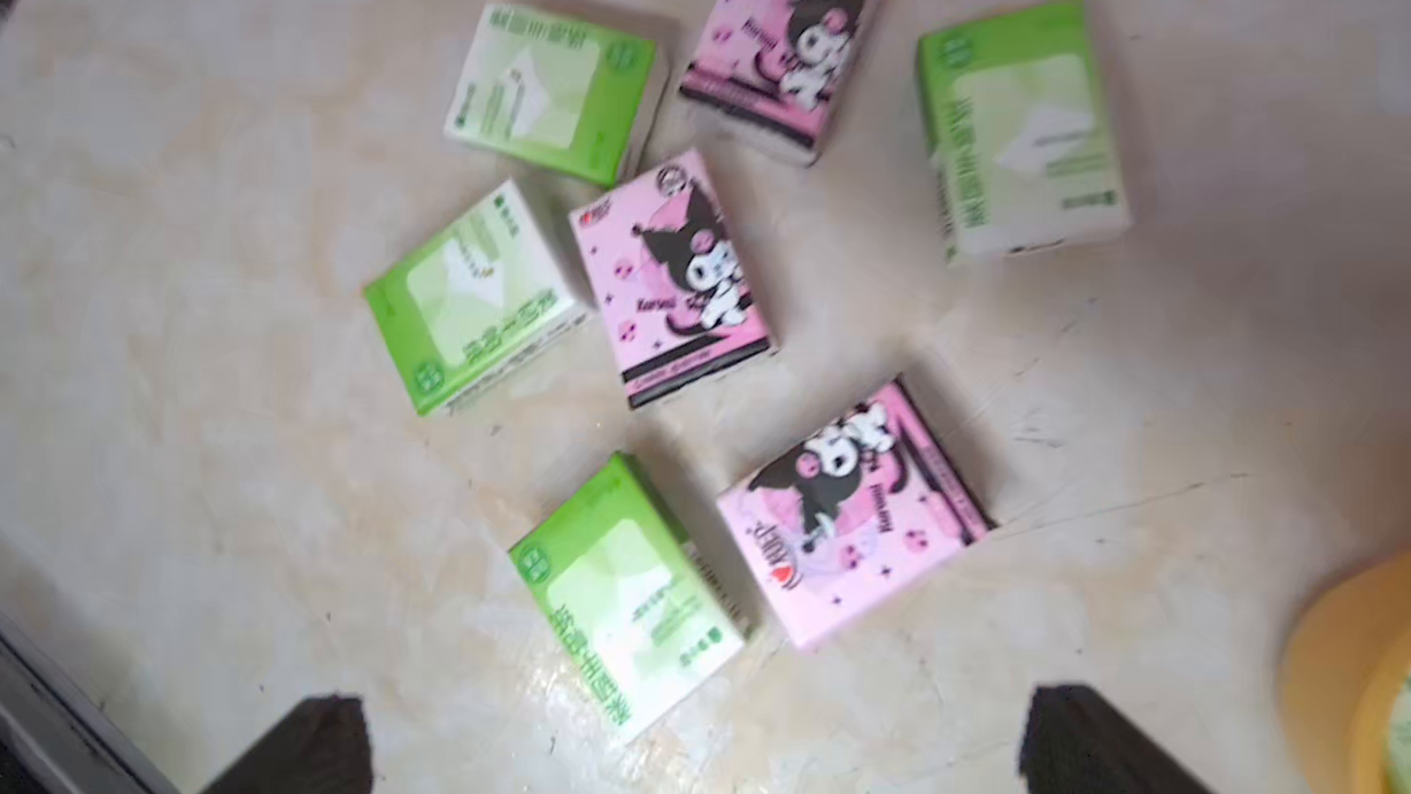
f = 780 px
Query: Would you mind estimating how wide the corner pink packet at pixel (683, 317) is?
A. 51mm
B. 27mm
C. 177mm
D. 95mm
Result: A
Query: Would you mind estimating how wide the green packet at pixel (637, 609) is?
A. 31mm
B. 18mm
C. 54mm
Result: C
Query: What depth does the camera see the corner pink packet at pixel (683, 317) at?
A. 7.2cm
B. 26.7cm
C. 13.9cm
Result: B
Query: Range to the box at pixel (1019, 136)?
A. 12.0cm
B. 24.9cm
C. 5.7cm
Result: B
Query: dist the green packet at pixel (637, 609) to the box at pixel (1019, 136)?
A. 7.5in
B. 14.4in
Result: A
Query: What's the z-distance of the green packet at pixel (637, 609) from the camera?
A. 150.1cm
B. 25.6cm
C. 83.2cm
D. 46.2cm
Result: B
